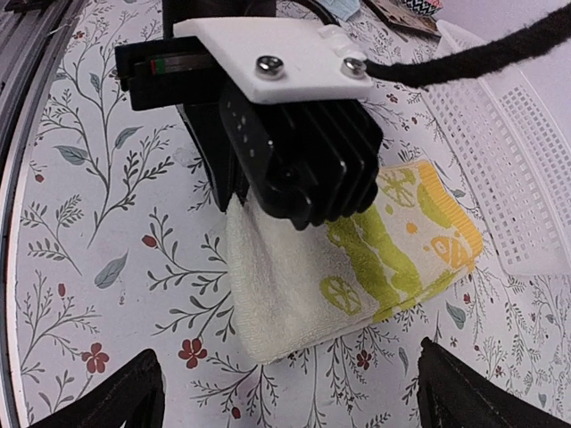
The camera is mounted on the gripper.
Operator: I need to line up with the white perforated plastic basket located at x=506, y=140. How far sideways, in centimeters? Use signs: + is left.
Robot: -22.5
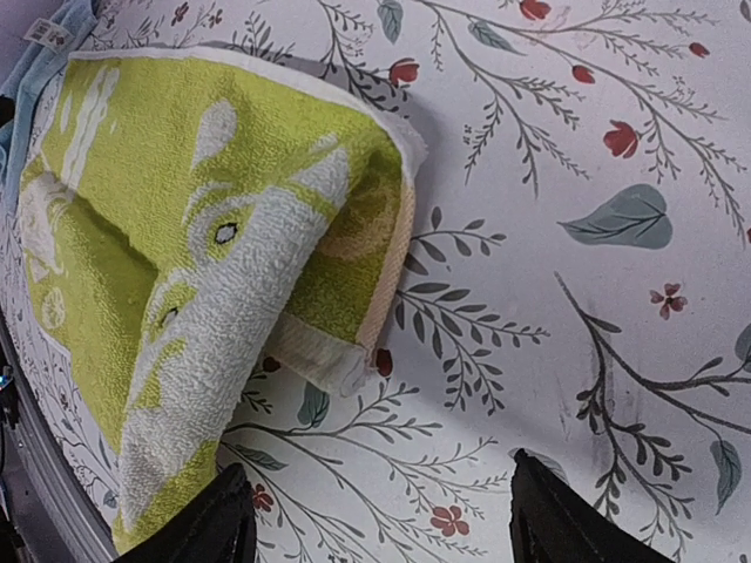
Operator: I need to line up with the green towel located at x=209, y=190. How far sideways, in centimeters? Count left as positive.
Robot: +6.3
